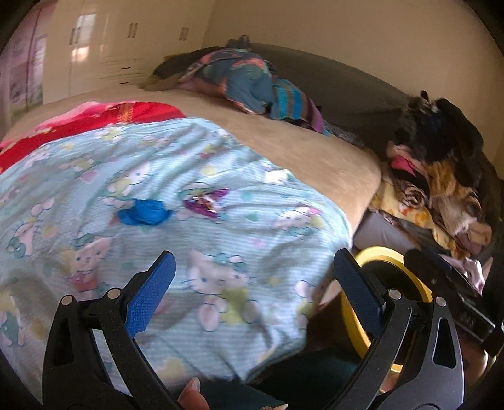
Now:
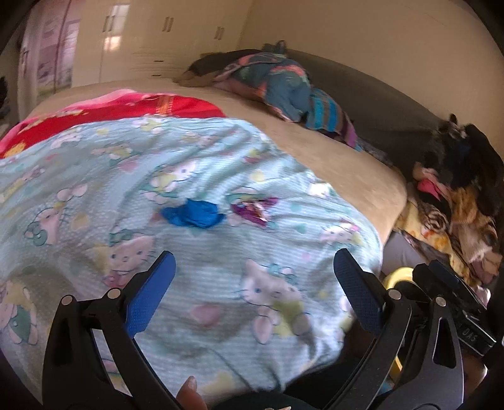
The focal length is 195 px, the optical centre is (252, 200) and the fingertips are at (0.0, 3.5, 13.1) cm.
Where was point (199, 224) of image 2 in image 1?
[148, 221]
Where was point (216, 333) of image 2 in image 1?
[162, 321]
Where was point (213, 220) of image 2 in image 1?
[160, 216]
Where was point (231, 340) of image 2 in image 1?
[175, 327]
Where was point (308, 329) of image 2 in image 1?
[258, 316]
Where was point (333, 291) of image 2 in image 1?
[286, 277]
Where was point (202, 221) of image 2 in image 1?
[150, 218]
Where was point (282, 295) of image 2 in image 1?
[227, 282]
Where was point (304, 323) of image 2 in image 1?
[252, 310]
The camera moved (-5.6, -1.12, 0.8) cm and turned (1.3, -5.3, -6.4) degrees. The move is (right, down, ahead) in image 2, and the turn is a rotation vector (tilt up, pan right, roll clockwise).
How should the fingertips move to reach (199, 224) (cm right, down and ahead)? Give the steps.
In image 1: (148, 221)
Lens distortion: too large to triangulate
Estimated depth ≈ 25.1 cm
Right of the camera ≈ -7.0 cm
Down from the camera ≈ 3.2 cm
Offset = (right, down, depth) - fingertips = (-7.0, 3.2, 25.1) - (0.0, 3.5, 13.1) = (-7.0, -0.3, 12.0) cm
Between the fingers? no
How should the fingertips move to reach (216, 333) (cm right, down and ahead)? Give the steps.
In image 1: (162, 321)
Lens distortion: too large to triangulate
Estimated depth ≈ 15.2 cm
Right of the camera ≈ -3.4 cm
Down from the camera ≈ 12.7 cm
Offset = (right, down, depth) - fingertips = (-3.4, 12.7, 15.2) - (0.0, 3.5, 13.1) = (-3.4, 9.2, 2.1) cm
Between the fingers? no
